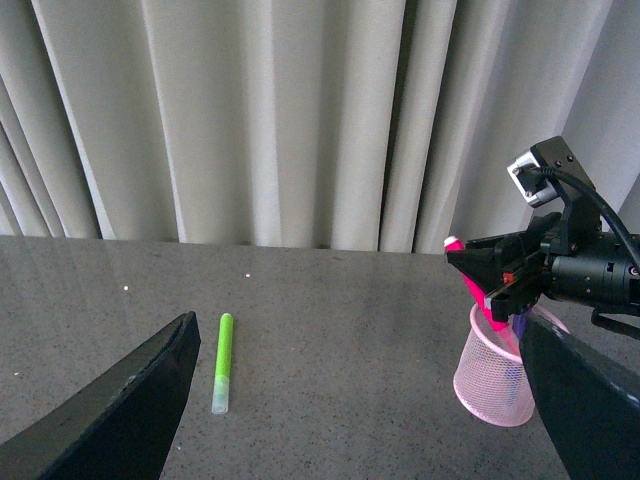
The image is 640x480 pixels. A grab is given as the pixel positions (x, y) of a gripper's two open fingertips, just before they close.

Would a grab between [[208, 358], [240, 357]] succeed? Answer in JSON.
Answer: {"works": true}

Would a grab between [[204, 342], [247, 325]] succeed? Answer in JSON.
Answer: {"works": true}

